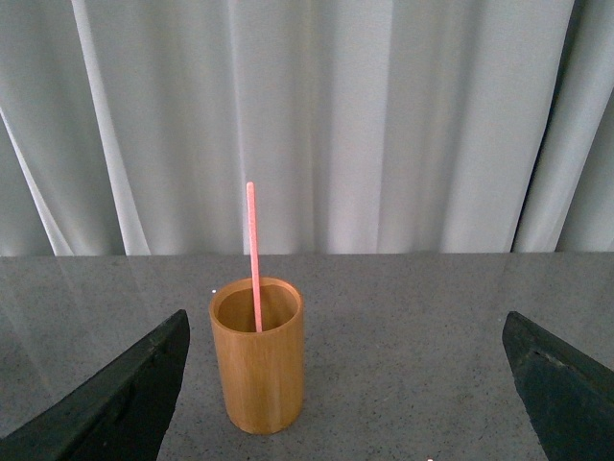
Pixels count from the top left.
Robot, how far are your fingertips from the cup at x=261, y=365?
~244 millimeters
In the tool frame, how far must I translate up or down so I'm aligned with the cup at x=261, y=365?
down by 187 millimeters
